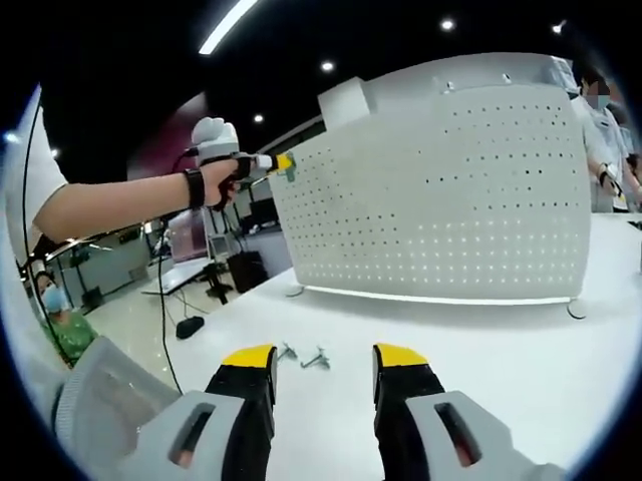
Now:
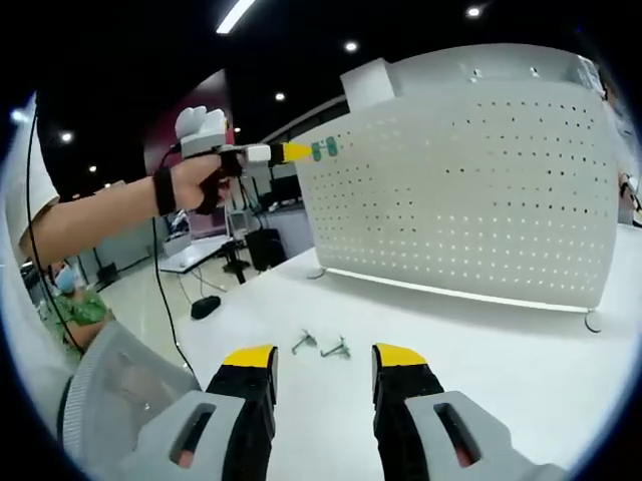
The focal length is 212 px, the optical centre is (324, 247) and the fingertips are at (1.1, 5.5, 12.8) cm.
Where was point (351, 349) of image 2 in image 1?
[330, 360]
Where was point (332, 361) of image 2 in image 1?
[312, 371]
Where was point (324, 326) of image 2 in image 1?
[304, 339]
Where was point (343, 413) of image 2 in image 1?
[326, 418]
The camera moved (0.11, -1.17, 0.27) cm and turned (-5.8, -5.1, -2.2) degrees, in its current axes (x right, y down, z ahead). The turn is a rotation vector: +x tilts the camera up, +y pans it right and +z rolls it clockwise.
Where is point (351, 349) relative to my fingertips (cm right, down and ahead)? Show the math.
Same point in image 1: (330, 360)
Lens distortion: too large to triangulate
Estimated depth ≈ 29.8 cm
Right of the camera ≈ 4.2 cm
Down from the camera ≈ 15.8 cm
Offset = (right, down, depth) - fingertips = (4.2, 15.8, 29.8) - (1.1, 5.5, 12.8) = (3.1, 10.3, 17.0) cm
If I closed now, would that point be between the fingertips? no
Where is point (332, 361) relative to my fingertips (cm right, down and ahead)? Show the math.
Same point in image 1: (312, 371)
Lens distortion: too large to triangulate
Estimated depth ≈ 28.3 cm
Right of the camera ≈ 1.2 cm
Down from the camera ≈ 17.0 cm
Offset = (right, down, depth) - fingertips = (1.2, 17.0, 28.3) - (1.1, 5.5, 12.8) = (0.1, 11.5, 15.5) cm
If I closed now, would that point be between the fingertips? no
